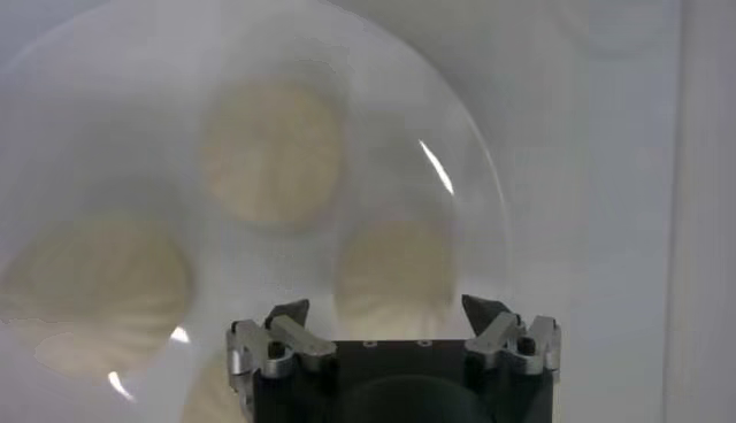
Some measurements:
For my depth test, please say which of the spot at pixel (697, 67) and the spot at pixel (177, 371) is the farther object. the spot at pixel (697, 67)
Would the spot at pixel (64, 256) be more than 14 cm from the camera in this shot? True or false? true
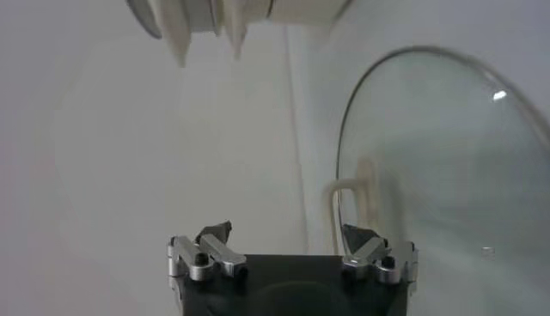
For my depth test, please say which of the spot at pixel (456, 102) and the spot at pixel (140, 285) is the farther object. the spot at pixel (140, 285)
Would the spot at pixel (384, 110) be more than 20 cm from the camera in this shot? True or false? true
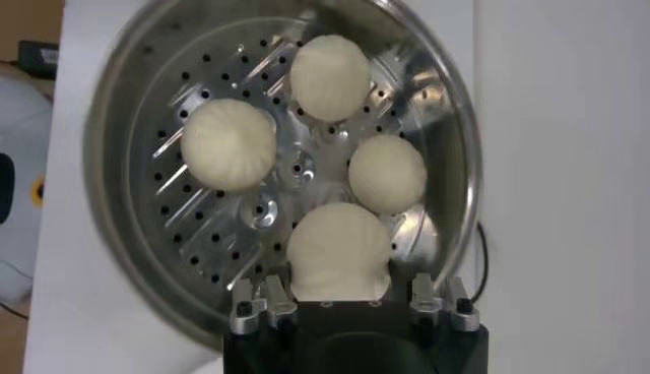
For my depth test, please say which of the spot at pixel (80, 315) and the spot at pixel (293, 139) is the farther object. the spot at pixel (80, 315)
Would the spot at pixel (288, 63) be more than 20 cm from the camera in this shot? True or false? true
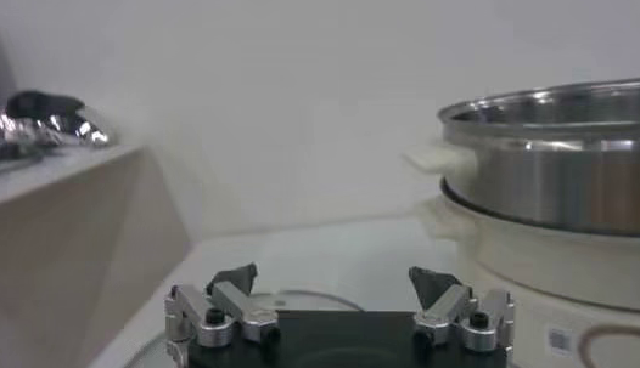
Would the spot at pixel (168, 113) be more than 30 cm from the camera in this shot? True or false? true
